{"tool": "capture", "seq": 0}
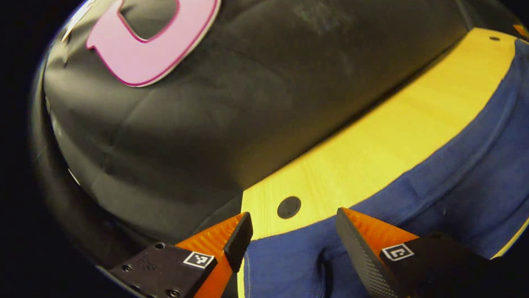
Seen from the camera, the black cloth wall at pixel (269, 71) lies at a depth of 14.4 inches.
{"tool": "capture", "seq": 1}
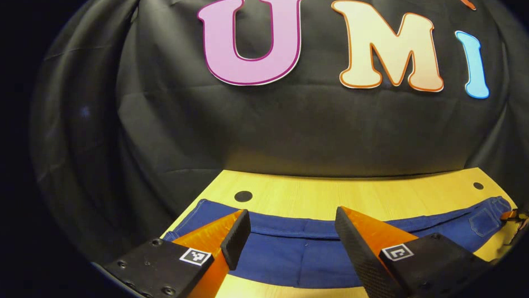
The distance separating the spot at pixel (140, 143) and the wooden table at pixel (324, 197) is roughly 28.8 inches.
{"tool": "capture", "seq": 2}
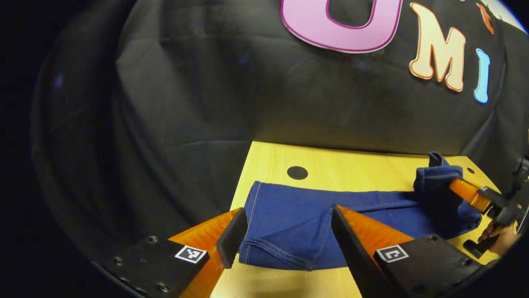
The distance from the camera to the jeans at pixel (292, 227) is 11.6 inches.
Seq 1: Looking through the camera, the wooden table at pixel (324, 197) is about 18.8 inches away.
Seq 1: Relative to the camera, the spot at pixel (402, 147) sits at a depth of 16.3 inches.
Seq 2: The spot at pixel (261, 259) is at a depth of 9.3 inches.
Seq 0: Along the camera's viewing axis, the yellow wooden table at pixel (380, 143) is 13.2 inches out.
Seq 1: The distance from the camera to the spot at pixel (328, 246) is 11.7 inches.
